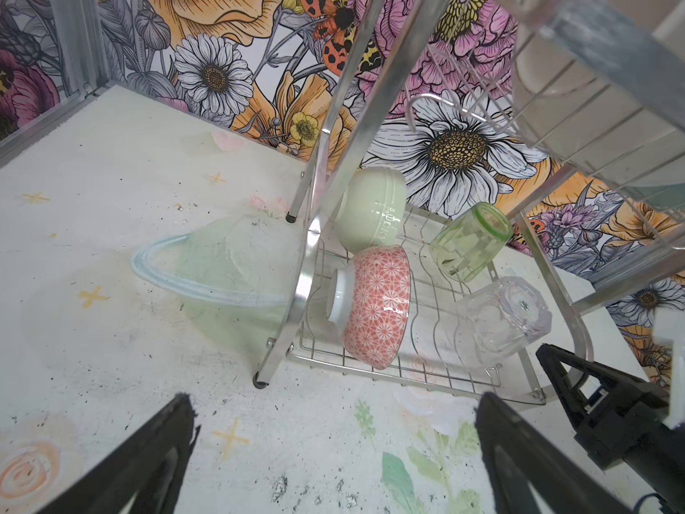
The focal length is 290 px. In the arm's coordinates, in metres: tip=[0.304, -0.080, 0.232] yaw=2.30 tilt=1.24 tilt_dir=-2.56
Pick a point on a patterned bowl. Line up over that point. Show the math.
Patterned bowl: at (376, 307)
Going straight down, the gripper lands at: (232, 487)
Offset right in the image ≈ 0.075 m
Offset up in the image ≈ 0.103 m
Image right, in the arm's axes = (cos(yaw), sin(yaw)) = (cos(2.30), sin(2.30)) = (-0.666, 0.746)
Image up, in the arm's axes = (-sin(yaw), cos(yaw)) = (-0.746, -0.666)
Move = offset right · image right + offset up · image up = 0.075 · (-0.666, 0.746) + 0.103 · (-0.746, -0.666) = (-0.127, -0.013) m
Target = tip + move = (0.304, -0.080) + (-0.127, -0.013) = (0.177, -0.093) m
Distance to move = √((-0.127)² + (-0.013)²) = 0.128 m
Lined up already (within 0.02 m)? 0.128 ≥ 0.02, so no
